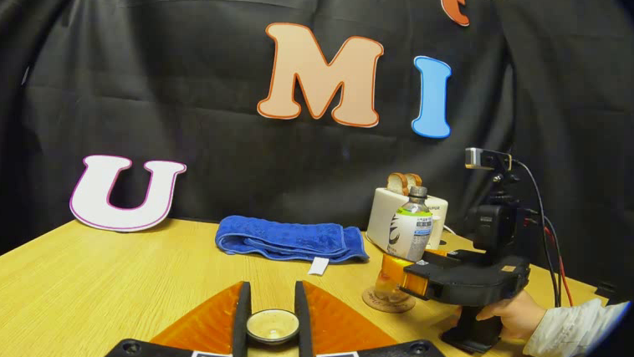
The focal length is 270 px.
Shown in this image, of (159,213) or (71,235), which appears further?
(159,213)

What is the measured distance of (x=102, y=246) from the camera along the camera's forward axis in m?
0.367

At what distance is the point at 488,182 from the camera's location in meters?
0.736

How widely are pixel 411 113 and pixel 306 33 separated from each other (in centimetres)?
40.1

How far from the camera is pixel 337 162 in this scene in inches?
28.94

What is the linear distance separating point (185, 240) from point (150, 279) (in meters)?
0.200

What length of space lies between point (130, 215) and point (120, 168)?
0.189 m

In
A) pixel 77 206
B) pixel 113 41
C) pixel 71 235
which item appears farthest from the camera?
pixel 113 41

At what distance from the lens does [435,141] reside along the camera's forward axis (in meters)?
0.761

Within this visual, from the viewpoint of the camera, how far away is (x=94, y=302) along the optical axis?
21.0cm

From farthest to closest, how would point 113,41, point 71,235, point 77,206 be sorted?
point 113,41 > point 77,206 > point 71,235

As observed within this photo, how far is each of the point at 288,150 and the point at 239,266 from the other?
0.375m

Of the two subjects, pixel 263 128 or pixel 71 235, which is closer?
pixel 71 235

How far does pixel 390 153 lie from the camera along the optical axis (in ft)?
2.491

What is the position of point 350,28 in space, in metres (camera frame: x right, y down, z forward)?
(0.120, -0.502, 0.682)

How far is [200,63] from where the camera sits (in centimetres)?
61.8

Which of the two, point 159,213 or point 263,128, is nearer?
point 159,213

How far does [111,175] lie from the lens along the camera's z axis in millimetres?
554

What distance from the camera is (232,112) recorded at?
0.662m

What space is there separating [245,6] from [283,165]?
0.546m

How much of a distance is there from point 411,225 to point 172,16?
2.774ft

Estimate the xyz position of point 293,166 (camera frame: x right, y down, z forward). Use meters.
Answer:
(-0.063, -0.036, 0.714)

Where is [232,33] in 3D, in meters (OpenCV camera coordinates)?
(-0.220, -0.455, 0.611)
